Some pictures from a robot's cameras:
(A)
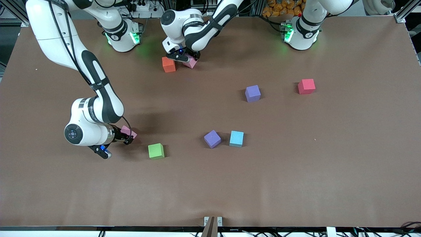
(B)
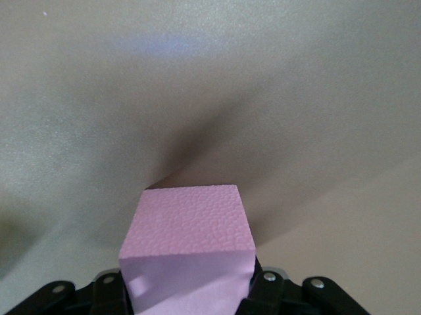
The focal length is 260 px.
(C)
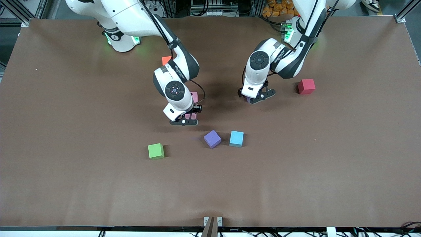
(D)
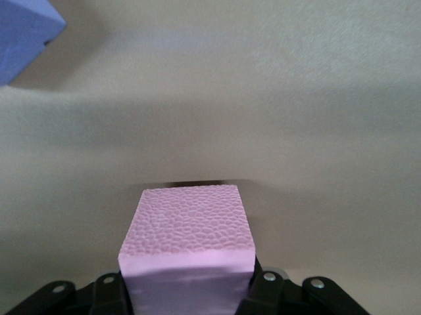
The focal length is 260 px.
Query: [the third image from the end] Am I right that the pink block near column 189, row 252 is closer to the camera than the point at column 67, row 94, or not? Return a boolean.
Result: True
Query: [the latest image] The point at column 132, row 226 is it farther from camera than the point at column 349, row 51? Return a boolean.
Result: False
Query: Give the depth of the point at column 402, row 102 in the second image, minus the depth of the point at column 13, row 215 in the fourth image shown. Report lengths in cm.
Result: -4.2
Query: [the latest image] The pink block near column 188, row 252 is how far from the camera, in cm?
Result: 10.3
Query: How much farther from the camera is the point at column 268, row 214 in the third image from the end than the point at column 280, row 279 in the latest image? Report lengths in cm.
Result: 6.2
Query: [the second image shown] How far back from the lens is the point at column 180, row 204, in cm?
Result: 14.0
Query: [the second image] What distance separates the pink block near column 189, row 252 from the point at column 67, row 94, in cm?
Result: 10.4
